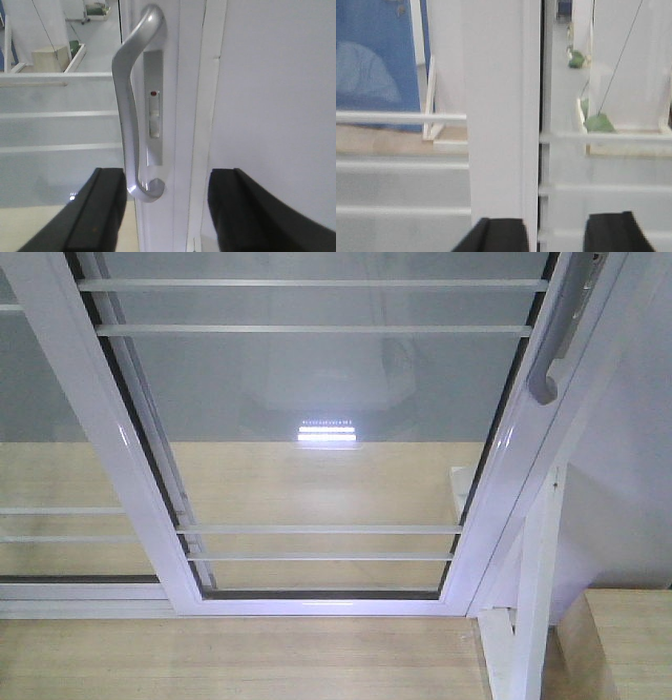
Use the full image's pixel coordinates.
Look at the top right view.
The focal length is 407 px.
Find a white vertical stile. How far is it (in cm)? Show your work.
Pixel: (499, 82)
Opposite edges: (468, 154), (538, 154)
Size in pixels = 538 - 468 = 70 px
Real size ≈ 7.9 cm
Depth = focal length * real size / size in pixels = 407 * 7.9 / 70 = 45.9 cm
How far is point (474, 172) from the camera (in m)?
0.468
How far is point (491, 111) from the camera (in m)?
0.455
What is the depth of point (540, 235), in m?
0.510
